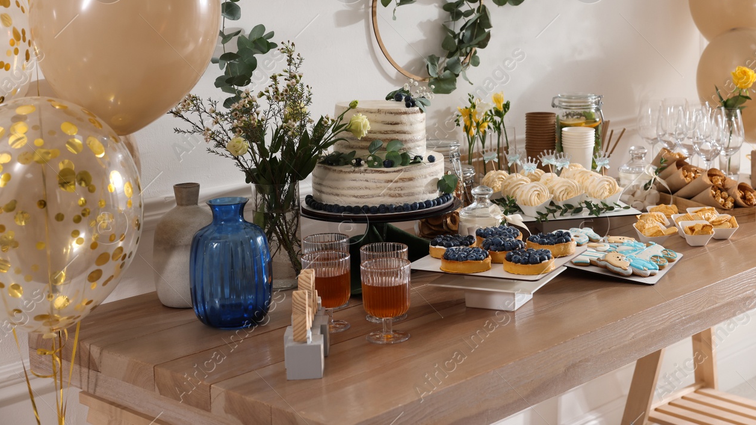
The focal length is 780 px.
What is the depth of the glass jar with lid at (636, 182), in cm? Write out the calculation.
Edge pixels: (629, 147), (647, 206)
Actual size ~ 18.5 cm
Size in pixels = sqrt((647 - 629)**2 + (206 - 147)**2) = 62 px
Depth = focal length * actual size / size in pixels = 780 * 18.5 / 62 = 232.7 cm
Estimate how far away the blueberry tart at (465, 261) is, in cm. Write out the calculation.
Edge pixels: (441, 260), (491, 260)
Actual size ~ 10.0 cm
Size in pixels = 491 - 441 = 50 px
Depth = focal length * actual size / size in pixels = 780 * 10.0 / 50 = 156.0 cm
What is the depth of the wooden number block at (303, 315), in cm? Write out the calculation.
Edge pixels: (302, 290), (302, 342)
Actual size ~ 8.3 cm
Size in pixels = 342 - 290 = 52 px
Depth = focal length * actual size / size in pixels = 780 * 8.3 / 52 = 124.5 cm
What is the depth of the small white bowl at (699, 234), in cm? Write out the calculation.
Edge pixels: (680, 229), (713, 229)
Actual size ~ 8.5 cm
Size in pixels = 713 - 680 = 33 px
Depth = focal length * actual size / size in pixels = 780 * 8.5 / 33 = 200.9 cm
